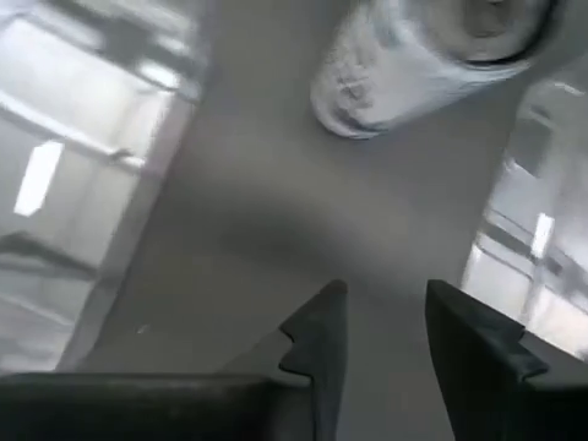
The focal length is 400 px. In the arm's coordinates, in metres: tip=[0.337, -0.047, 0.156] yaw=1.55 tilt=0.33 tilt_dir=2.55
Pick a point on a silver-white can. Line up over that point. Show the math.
Silver-white can: pixel (410, 55)
Where the gripper would land: (322, 231)
Error right in the image ≈ 0.013 m
Error up in the image ≈ 0.069 m
Image right, in the arm's axes = (cos(yaw), sin(yaw)) = (cos(1.55), sin(1.55)) = (0.021, 1.000)
Image up, in the arm's axes = (-sin(yaw), cos(yaw)) = (-1.000, 0.021)
Move = error right · image right + error up · image up = 0.013 · (0.021, 1.000) + 0.069 · (-1.000, 0.021) = (-0.069, 0.014) m
New position = tip + move = (0.337, -0.047) + (-0.069, 0.014) = (0.268, -0.033) m
Length of the move = √((-0.069)² + 0.014²) = 0.070 m
Lined up before the move (within 0.02 m)? 0.070 ≥ 0.02, so no
